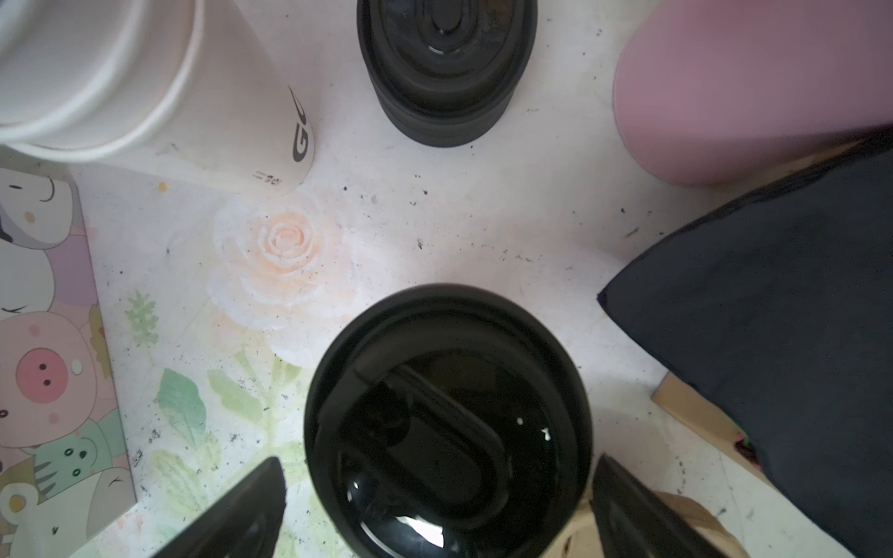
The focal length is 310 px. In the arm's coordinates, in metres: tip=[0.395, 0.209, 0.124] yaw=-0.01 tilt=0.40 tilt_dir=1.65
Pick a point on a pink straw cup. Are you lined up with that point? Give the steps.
Pink straw cup: at (749, 82)
Where the gripper would land: (447, 361)
Error right in the picture ≈ 0.115 m
Error up in the picture ≈ 0.123 m
Picture right, in the arm's axes = (cos(yaw), sin(yaw)) = (cos(-0.01), sin(-0.01)) = (1.000, -0.010)
Picture up, in the arm's axes = (-sin(yaw), cos(yaw)) = (0.010, 1.000)
Move = error right × picture right + error up × picture up = 0.115 × (1.000, -0.010) + 0.123 × (0.010, 1.000) = (0.116, 0.122) m
New position = tip + move = (0.395, 0.209) + (0.116, 0.122) = (0.511, 0.331) m
Distance to move = √(0.116² + 0.122²) = 0.168 m
Lined up (within 0.02 m)? 0.168 ≥ 0.02, so no
